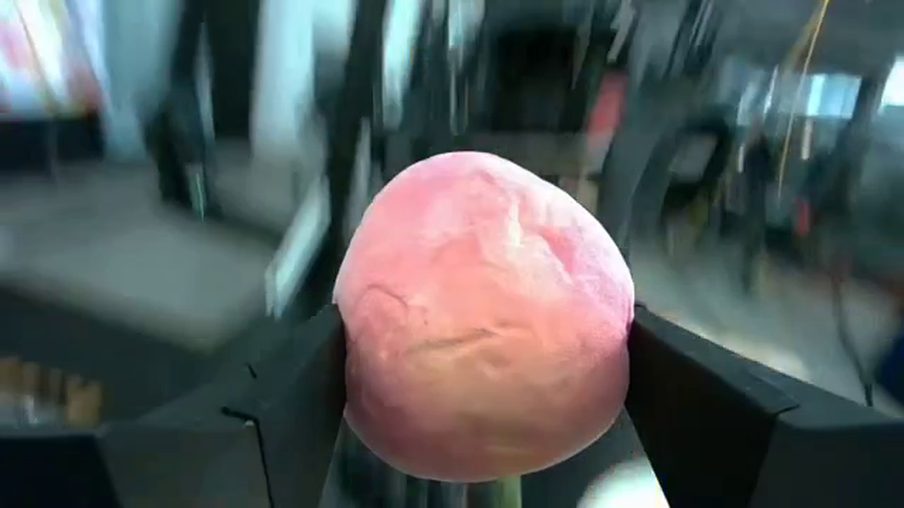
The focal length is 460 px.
1. Determine the physical width of the smooth red-orange toy fruit seen at column 485, row 287. [millimeters] Roughly is fine.
About 62 mm
2. Depth estimate for the smooth red-orange toy fruit seen at column 485, row 287, please. [millimeters] Roughly is fine.
About 93 mm
